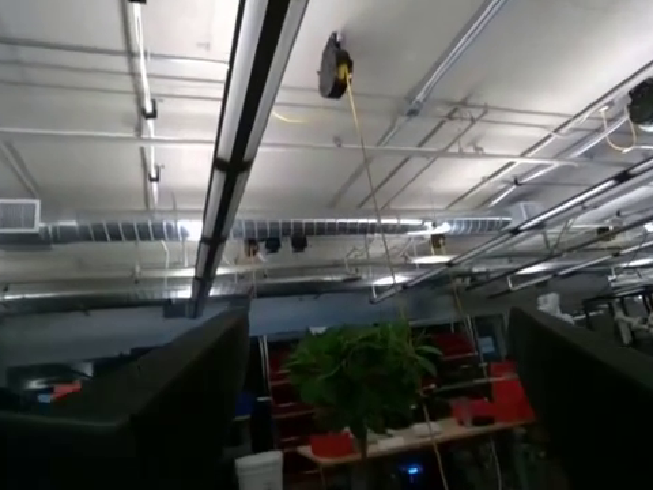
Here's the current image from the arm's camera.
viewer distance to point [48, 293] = 179 in.
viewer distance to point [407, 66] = 107 in.
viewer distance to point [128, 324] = 193 in.
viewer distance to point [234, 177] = 91 in.
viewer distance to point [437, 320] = 205 in.
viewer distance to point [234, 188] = 96 in.
